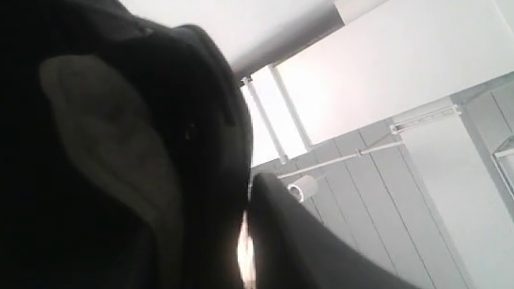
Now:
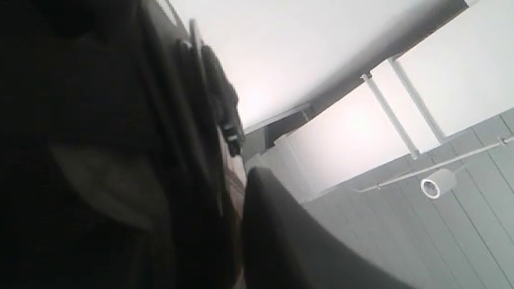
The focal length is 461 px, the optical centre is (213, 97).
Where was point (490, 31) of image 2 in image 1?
[361, 50]
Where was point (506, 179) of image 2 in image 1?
[357, 186]
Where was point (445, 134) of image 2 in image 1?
[312, 142]
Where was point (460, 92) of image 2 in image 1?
[329, 104]
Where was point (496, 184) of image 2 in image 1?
[348, 190]
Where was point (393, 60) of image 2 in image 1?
[272, 67]
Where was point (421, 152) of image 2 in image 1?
[289, 157]
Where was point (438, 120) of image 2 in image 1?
[307, 128]
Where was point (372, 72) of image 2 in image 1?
[252, 76]
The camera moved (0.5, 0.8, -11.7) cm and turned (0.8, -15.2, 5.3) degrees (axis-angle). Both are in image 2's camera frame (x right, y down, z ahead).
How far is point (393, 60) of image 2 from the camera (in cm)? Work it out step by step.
Same point in image 1: (272, 67)
Lens distortion: small
With the camera's turn undone = (272, 67) rotated by (-0.8, 15.2, -5.3) degrees = (401, 60)
Shift in x = 401 - 393 = 8 px, too small to triangulate
Estimated depth ≈ 242.2 cm
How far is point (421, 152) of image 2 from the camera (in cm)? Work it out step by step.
Same point in image 1: (289, 157)
Lens distortion: small
With the camera's turn undone = (289, 157) rotated by (-0.8, 15.2, -5.3) degrees = (430, 155)
Shift in x = 430 - 421 = 9 px, too small to triangulate
Estimated depth ≈ 241.7 cm
